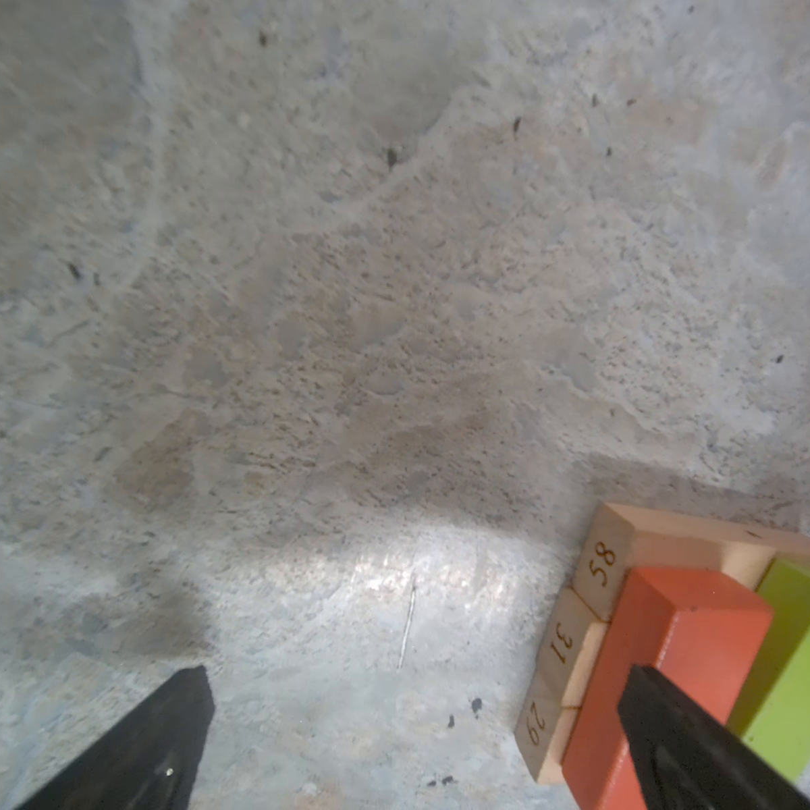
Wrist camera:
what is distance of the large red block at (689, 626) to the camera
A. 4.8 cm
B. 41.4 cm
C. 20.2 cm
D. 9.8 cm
D

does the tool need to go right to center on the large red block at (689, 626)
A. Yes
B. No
A

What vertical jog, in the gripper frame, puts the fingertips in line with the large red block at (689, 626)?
0.8 cm up

